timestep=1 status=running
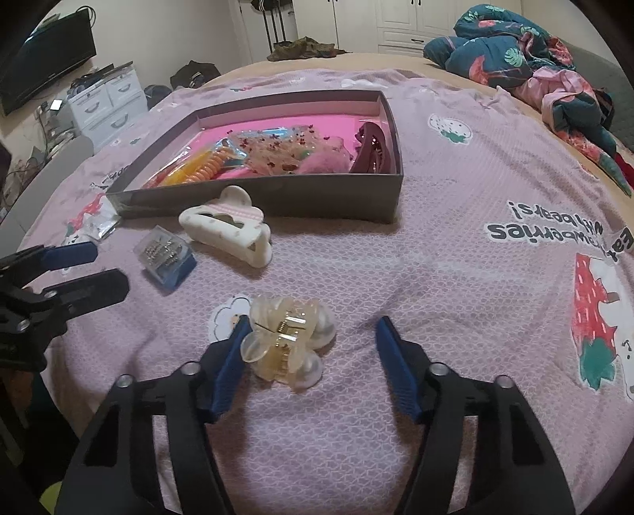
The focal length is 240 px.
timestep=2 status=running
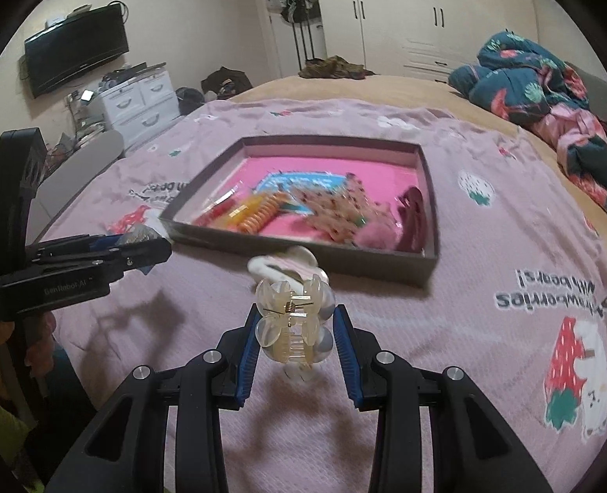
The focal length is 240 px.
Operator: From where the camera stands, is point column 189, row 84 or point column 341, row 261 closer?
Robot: Point column 341, row 261 is closest.
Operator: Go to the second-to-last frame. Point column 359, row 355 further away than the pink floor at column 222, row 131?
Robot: Nope.
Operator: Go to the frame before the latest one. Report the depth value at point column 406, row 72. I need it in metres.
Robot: Point column 406, row 72 sits about 0.421 m away.
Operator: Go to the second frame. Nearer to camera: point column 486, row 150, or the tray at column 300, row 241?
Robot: The tray at column 300, row 241, it seems.
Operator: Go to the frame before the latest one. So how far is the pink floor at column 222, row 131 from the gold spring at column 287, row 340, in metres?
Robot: It comes to 0.340 m.
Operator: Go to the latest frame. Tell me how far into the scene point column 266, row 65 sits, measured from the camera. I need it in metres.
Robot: Roughly 2.607 m.
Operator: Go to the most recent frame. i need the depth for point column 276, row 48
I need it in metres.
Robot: About 2.453 m from the camera.
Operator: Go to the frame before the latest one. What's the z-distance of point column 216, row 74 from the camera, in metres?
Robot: It's about 1.624 m away.
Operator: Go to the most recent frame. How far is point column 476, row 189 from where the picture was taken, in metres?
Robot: Roughly 0.261 m.
